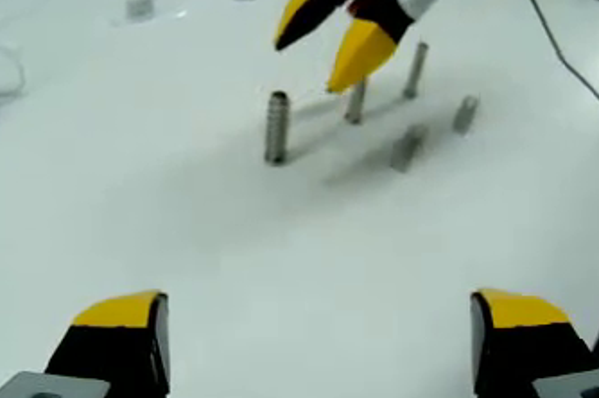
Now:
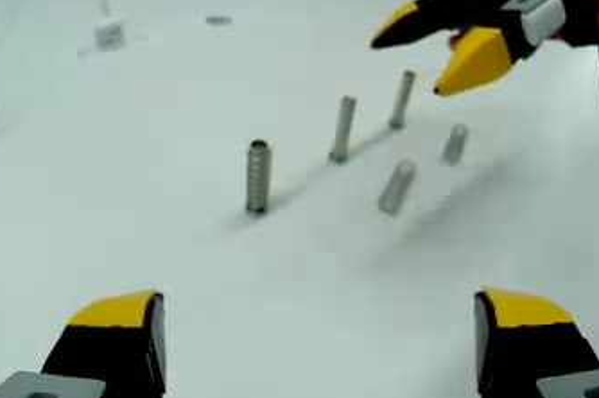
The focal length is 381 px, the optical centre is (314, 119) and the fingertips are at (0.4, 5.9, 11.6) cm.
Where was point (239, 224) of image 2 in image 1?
[257, 172]
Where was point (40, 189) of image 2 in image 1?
[70, 140]
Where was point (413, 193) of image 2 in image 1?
[423, 154]
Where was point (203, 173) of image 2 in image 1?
[225, 127]
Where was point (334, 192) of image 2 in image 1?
[349, 149]
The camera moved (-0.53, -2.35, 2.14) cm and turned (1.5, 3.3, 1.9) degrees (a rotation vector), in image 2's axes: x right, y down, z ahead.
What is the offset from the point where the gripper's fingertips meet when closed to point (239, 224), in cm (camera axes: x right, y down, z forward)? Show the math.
Match in image 1: (257, 172)
Lens distortion: too large to triangulate
Estimated depth ≈ 24.5 cm
Right of the camera ≈ -5.0 cm
Down from the camera ≈ 7.1 cm
From the fingertips = (right, down, depth) - fingertips = (-5.0, 7.1, 24.5) - (0.4, 5.9, 11.6) = (-5.4, 1.2, 12.9) cm
Is that point where the fingertips would close? no
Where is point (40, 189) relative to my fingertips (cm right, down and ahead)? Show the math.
Match in image 1: (70, 140)
Lens distortion: too large to triangulate
Estimated depth ≈ 23.5 cm
Right of the camera ≈ -21.1 cm
Down from the camera ≈ 5.4 cm
From the fingertips = (right, down, depth) - fingertips = (-21.1, 5.4, 23.5) - (0.4, 5.9, 11.6) = (-21.5, -0.5, 11.9) cm
Is that point where the fingertips would close? no
